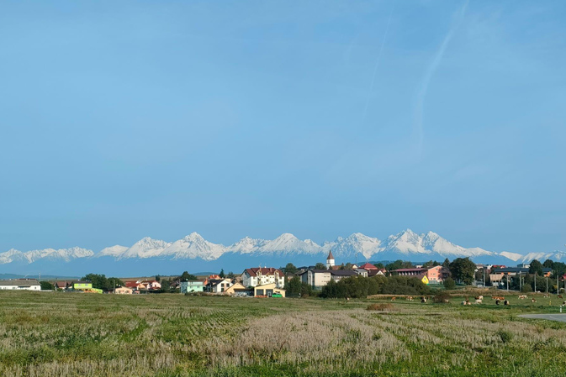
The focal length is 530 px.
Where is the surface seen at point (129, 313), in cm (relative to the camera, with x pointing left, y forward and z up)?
(1584, 5556, -1301)

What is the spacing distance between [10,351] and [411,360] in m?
17.9

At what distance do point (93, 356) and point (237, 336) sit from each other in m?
9.58

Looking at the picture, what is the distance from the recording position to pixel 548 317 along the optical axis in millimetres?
54798

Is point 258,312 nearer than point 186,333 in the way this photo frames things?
No

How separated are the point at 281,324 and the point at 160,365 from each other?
18.8 m

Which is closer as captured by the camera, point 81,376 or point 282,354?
point 81,376

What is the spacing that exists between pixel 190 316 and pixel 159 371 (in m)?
35.3

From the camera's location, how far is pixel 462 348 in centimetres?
2612

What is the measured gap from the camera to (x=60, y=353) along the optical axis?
24.4 meters

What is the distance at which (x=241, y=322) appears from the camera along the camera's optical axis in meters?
45.0

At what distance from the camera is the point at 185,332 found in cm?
3576

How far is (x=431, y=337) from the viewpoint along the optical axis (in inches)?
1203

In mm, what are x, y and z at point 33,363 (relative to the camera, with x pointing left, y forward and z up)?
(10297, 22207, -7229)

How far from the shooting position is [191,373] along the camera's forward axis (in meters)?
19.6

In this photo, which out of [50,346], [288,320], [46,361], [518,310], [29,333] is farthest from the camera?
[518,310]

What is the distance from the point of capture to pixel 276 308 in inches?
2949

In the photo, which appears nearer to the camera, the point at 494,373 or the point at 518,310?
the point at 494,373

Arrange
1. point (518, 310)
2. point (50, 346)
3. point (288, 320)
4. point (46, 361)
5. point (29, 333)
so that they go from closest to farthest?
1. point (46, 361)
2. point (50, 346)
3. point (29, 333)
4. point (288, 320)
5. point (518, 310)

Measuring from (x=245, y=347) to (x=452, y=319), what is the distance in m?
30.3

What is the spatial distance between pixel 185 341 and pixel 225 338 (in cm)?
232

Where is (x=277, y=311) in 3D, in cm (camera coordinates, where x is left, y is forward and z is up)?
(74, 6748, -1561)

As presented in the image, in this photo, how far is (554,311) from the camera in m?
67.8
